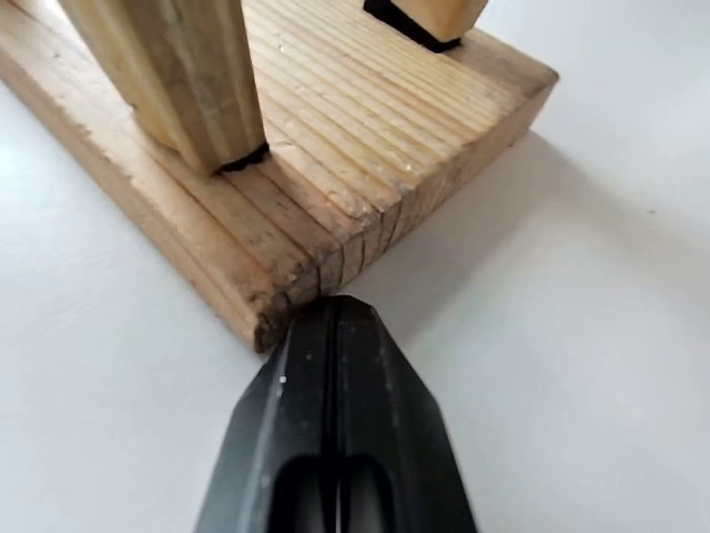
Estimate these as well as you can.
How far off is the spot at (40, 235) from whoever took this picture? Approximately 98 millimetres
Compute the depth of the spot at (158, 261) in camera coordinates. Approximately 99 millimetres
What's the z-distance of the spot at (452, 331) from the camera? Approximately 96 millimetres
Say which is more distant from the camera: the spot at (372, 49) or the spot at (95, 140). The spot at (372, 49)
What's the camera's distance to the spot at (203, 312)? Approximately 93 millimetres
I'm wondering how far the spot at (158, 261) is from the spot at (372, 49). Approximately 107 millimetres
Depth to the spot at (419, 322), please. Approximately 97 millimetres
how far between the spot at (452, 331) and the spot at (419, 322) Approximately 9 millimetres
